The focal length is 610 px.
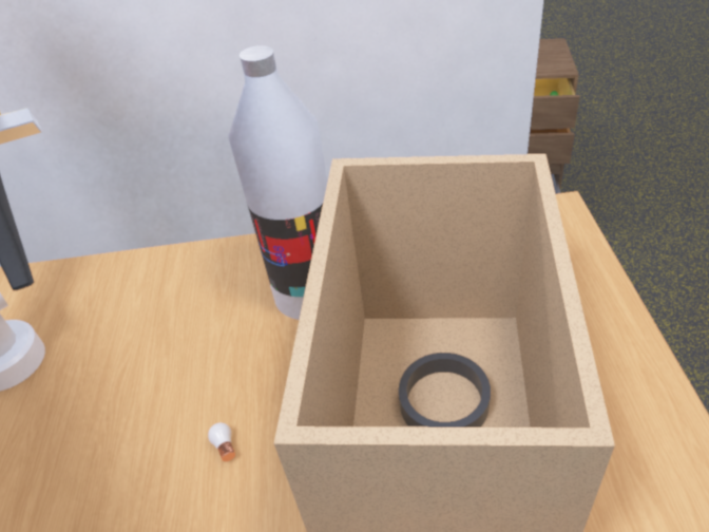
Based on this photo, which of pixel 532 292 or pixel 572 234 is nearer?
pixel 532 292

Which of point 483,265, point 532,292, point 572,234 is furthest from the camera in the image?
point 572,234

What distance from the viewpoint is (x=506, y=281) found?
2.166 feet

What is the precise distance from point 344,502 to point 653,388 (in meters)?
0.374

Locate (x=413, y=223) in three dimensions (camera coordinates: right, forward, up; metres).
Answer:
(0.059, 0.616, 0.043)

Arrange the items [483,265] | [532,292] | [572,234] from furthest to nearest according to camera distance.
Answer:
[572,234], [483,265], [532,292]

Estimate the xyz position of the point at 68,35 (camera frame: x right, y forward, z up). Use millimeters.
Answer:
(-411, 916, 332)

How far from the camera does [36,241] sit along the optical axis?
45.85 inches

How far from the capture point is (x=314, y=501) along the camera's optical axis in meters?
0.421

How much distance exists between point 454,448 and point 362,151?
79.3cm

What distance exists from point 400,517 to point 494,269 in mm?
304

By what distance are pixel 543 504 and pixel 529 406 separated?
209mm

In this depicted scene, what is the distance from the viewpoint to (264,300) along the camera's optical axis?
76.8cm

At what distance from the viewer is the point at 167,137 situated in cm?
104.0

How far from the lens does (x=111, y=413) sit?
2.202ft

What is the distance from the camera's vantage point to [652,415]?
59.4 centimetres

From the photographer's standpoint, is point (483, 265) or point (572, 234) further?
point (572, 234)

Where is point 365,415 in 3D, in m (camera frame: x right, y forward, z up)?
(0.012, 0.629, -0.153)

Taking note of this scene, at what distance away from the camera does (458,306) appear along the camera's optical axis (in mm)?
695

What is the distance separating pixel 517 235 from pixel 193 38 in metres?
0.598

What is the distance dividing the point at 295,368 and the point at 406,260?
27.1 centimetres

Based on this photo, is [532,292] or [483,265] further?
[483,265]

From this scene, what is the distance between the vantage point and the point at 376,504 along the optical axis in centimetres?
41.7
